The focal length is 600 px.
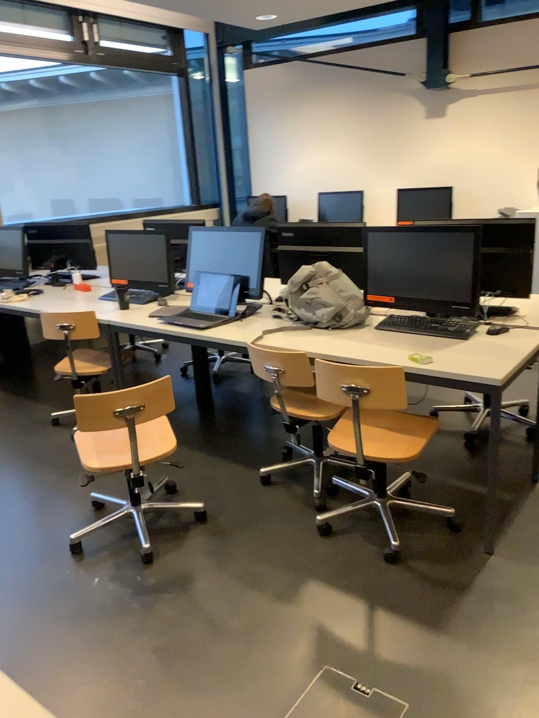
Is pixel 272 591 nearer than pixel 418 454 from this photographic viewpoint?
Yes

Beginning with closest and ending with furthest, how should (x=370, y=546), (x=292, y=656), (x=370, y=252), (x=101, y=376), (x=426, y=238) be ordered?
(x=292, y=656)
(x=370, y=546)
(x=426, y=238)
(x=370, y=252)
(x=101, y=376)

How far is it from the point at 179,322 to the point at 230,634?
174 cm

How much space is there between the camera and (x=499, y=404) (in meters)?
2.88

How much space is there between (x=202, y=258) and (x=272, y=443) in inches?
44.7

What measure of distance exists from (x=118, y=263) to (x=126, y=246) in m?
0.14

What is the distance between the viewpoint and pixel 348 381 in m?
2.24

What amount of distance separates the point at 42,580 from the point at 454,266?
215 cm

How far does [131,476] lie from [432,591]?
1349mm

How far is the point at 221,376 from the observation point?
4457mm

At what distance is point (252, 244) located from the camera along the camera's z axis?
3289mm

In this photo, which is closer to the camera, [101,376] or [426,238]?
[426,238]

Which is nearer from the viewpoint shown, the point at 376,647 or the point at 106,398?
the point at 376,647

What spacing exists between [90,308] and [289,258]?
1268 mm

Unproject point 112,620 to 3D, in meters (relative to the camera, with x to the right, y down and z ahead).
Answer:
(-0.55, 0.95, 2.11)

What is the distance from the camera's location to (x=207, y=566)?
237cm

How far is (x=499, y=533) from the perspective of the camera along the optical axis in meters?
2.46

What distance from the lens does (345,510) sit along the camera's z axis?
8.55ft

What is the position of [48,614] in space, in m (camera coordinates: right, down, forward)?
(-0.80, 0.95, 2.16)

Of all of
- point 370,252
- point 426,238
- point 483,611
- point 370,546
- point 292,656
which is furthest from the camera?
point 370,252

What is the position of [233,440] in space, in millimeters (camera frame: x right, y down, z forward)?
(-205, 517, 3457)

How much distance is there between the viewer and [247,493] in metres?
2.89

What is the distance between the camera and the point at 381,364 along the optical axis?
7.54ft
